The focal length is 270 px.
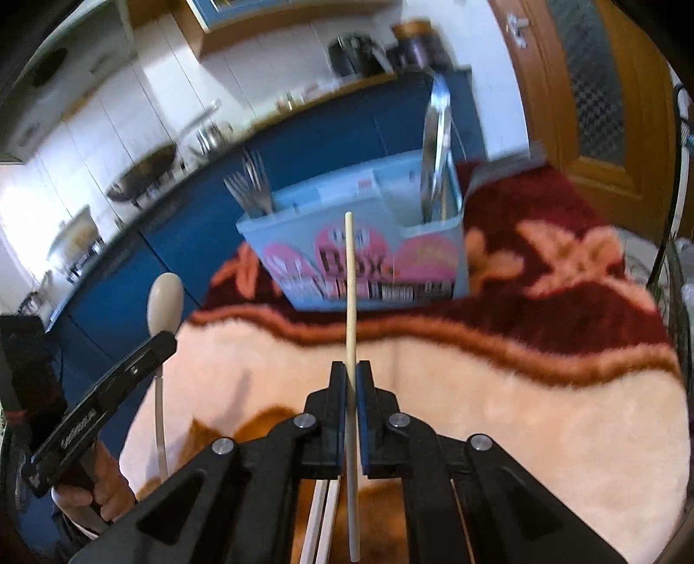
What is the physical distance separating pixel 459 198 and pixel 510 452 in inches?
7.01

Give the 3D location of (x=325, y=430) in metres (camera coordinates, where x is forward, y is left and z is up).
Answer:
(0.076, 0.007, -0.040)

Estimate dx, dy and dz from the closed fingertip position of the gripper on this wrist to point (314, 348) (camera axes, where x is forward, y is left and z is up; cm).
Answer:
(10.2, 3.0, -0.5)

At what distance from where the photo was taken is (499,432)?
0.414 feet

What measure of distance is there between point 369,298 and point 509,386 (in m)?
0.139

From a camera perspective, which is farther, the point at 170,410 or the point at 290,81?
the point at 290,81

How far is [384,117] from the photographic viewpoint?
0.826 meters

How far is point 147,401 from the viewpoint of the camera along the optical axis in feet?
0.915

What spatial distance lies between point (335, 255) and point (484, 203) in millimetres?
216

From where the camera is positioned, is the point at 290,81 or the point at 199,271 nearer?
the point at 199,271

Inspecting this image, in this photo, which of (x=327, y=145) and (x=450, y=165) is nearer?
(x=450, y=165)

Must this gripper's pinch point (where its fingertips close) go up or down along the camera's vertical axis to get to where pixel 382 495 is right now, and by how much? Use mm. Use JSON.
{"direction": "down", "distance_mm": 80}

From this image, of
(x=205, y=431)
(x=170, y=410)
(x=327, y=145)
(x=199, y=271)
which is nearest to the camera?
(x=205, y=431)

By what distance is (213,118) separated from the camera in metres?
0.880

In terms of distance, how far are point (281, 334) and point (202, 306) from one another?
0.696ft

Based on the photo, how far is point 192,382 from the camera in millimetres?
267

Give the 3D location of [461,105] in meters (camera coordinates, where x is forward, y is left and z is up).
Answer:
(0.989, -0.576, 0.996)

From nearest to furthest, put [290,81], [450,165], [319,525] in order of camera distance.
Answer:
[319,525] → [450,165] → [290,81]

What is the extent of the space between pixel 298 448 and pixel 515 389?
141 millimetres

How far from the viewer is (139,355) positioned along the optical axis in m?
0.141

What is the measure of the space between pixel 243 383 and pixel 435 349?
0.179 metres

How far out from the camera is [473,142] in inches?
45.18

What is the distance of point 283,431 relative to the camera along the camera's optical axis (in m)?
0.073

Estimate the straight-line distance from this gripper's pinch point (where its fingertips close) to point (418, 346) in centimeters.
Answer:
8.3

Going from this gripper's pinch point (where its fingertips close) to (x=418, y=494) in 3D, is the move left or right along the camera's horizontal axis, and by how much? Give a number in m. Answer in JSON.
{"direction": "right", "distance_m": 0.016}

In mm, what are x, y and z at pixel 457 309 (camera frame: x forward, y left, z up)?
(202, -89, -6)

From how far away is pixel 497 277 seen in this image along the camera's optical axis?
226 millimetres
